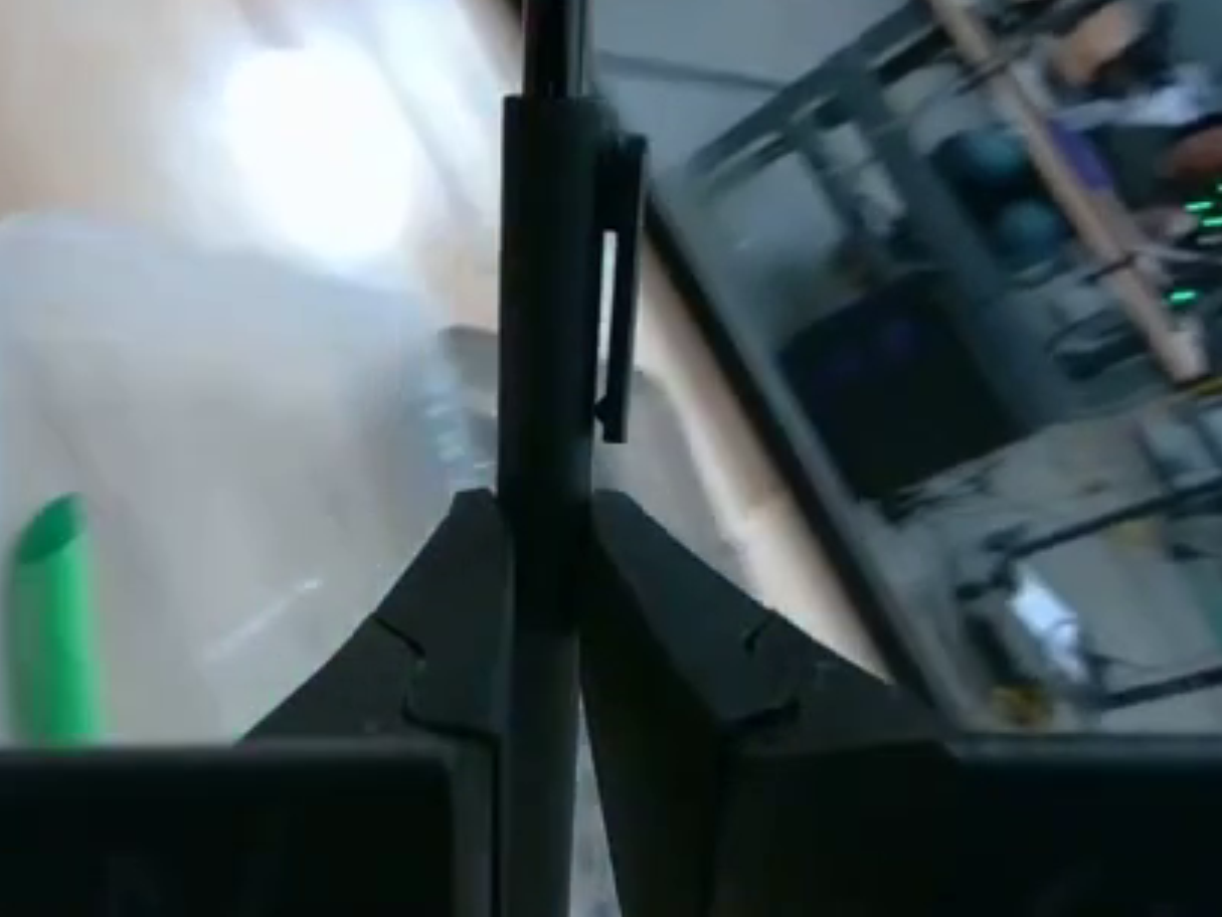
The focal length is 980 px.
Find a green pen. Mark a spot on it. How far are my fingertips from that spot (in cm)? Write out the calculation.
Where the fingertips would meet: at (566, 546), depth ≈ 10.9 cm
Green pen: at (55, 625), depth ≈ 20.1 cm
Forward = object depth - fingertip depth = 20.1 - 10.9 = 9.2 cm
Right of the fingertips ≈ -9.6 cm
Down from the fingertips ≈ 3.2 cm
Straight-line distance = sqrt(forward^2 + right^2 + down^2) = sqrt(9.2^2 + (-9.6)^2 + 3.2^2) = 13.7 cm
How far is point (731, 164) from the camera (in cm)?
334.6
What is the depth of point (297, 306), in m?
0.312
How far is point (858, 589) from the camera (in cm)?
49.4
